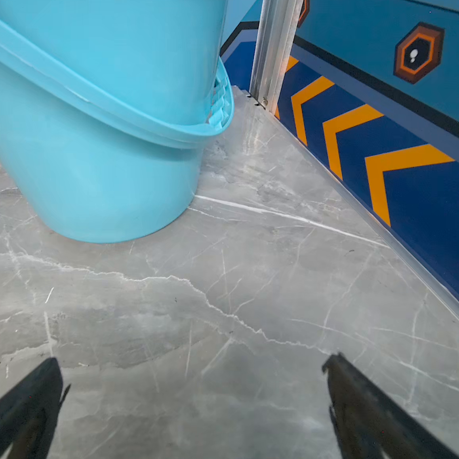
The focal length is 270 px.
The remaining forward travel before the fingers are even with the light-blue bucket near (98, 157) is 91 mm.
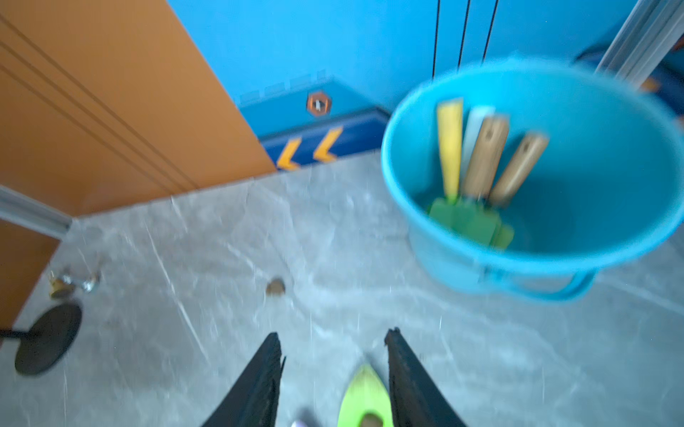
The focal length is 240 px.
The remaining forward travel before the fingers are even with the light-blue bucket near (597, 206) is 133 mm.
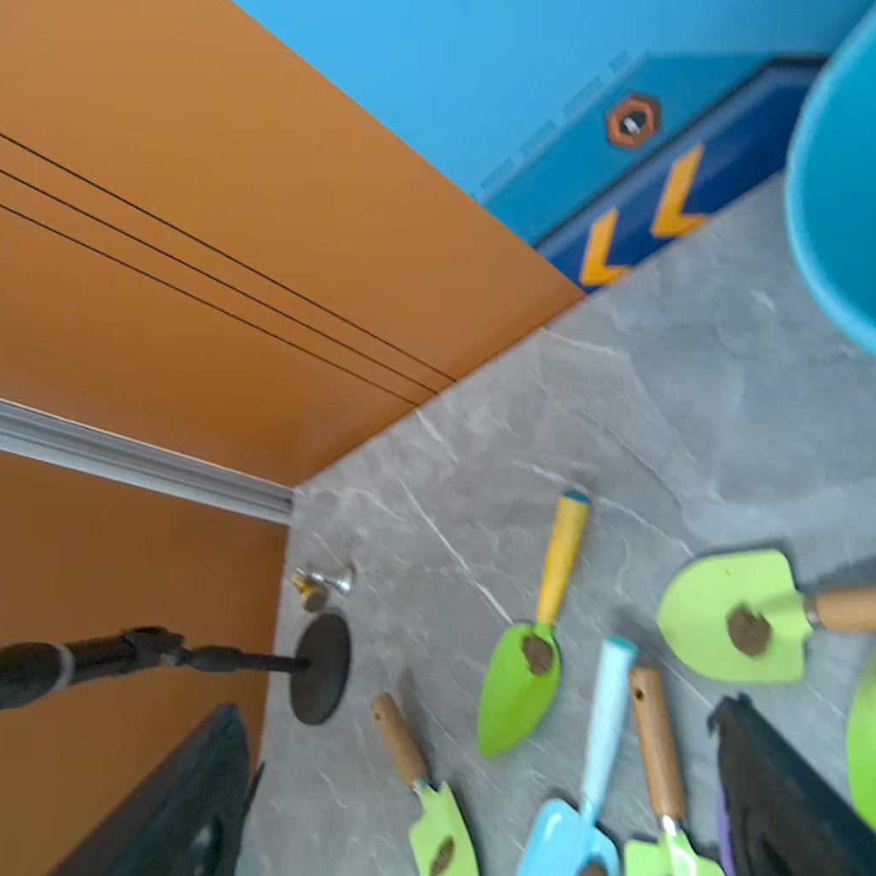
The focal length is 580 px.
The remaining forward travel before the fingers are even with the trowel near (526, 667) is 278 mm.
